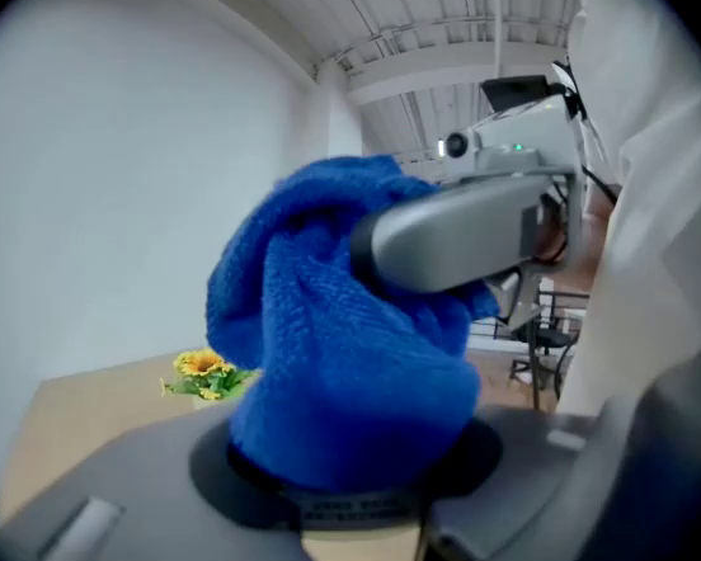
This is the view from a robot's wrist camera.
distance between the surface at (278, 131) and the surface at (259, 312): 1.315 m
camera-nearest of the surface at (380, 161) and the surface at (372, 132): The surface at (380, 161)
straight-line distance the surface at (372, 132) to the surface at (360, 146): 0.905 m
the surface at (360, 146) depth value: 1.394 m
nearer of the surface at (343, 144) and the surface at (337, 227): The surface at (337, 227)
